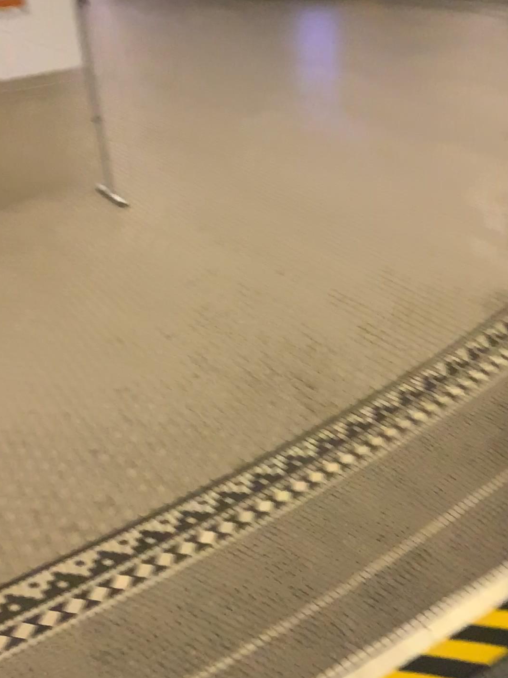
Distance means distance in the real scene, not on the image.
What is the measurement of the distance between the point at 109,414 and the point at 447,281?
4.88 ft

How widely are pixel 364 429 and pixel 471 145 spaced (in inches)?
113

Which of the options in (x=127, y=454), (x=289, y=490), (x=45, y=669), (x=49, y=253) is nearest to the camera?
(x=45, y=669)

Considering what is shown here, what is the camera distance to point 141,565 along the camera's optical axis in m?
1.90

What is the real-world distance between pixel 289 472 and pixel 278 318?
90 centimetres

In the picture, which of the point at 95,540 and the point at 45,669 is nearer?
the point at 45,669

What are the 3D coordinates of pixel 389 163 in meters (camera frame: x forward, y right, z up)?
(4.45, 0.79, 1.02)

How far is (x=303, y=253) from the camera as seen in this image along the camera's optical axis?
345 cm

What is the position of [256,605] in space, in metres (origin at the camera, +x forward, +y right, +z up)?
(1.78, 0.01, -0.62)

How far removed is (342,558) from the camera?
189cm

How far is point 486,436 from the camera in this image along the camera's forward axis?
2.25m

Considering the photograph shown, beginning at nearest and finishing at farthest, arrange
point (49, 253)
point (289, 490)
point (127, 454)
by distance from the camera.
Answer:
point (289, 490)
point (127, 454)
point (49, 253)

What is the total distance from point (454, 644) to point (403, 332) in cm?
134

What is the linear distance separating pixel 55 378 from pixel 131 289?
27.5 inches

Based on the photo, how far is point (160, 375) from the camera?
105 inches

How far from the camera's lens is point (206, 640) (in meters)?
1.70

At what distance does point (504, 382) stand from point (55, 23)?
2979mm

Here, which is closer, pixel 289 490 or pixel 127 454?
pixel 289 490

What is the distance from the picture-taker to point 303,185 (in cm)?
423

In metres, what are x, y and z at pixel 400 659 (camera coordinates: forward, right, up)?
(1.63, 0.31, -0.68)

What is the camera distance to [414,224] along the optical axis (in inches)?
144

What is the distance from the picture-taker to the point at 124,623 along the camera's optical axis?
1754 millimetres

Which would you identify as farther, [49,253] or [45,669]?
[49,253]
